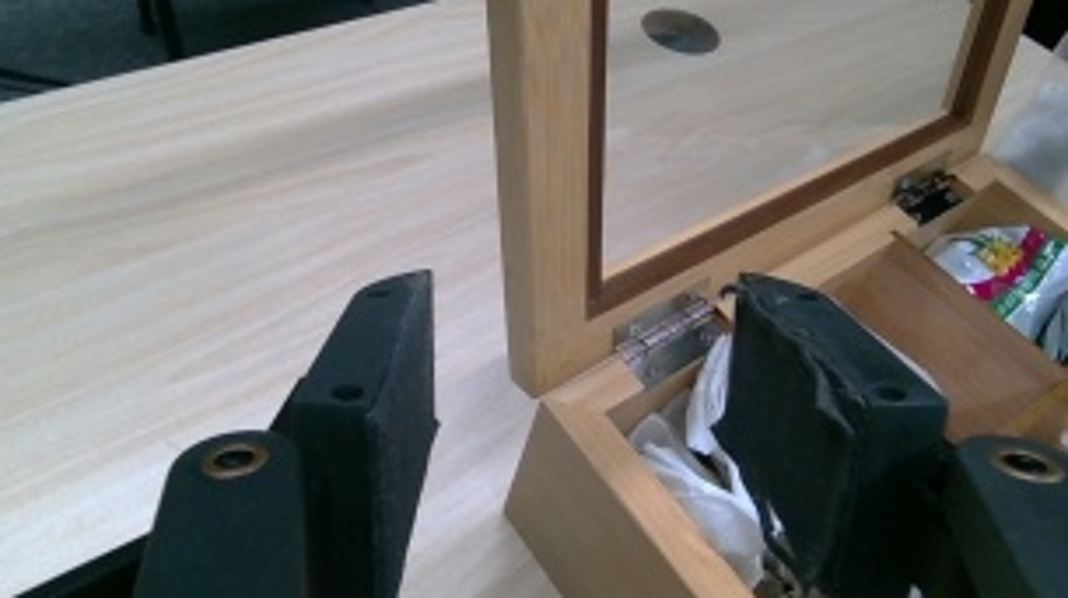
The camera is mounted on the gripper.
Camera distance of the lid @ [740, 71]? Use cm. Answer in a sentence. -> The lid @ [740, 71] lies at roughly 20.8 centimeters from the camera.
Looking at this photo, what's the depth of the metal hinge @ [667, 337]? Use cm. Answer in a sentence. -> The camera sees the metal hinge @ [667, 337] at a depth of 22.0 centimeters.
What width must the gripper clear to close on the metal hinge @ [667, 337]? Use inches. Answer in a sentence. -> For the metal hinge @ [667, 337], the width is 0.7 inches.
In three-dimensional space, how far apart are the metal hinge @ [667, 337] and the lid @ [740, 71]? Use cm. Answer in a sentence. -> The distance from the metal hinge @ [667, 337] to the lid @ [740, 71] is 7.7 centimeters.
